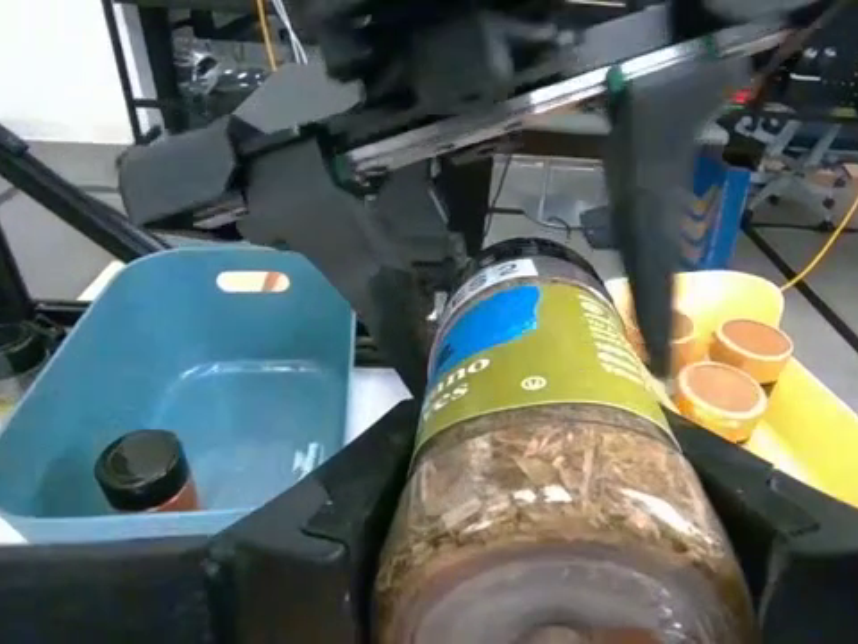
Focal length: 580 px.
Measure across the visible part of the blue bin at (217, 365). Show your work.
Real size ≈ 24.7 cm
Edge pixels: (22, 403), (348, 380)
Size in pixels = √((348 − 22)² + (403 − 380)²) = 327 px
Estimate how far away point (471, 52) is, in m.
0.134
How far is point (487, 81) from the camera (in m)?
0.137
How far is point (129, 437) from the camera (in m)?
0.331
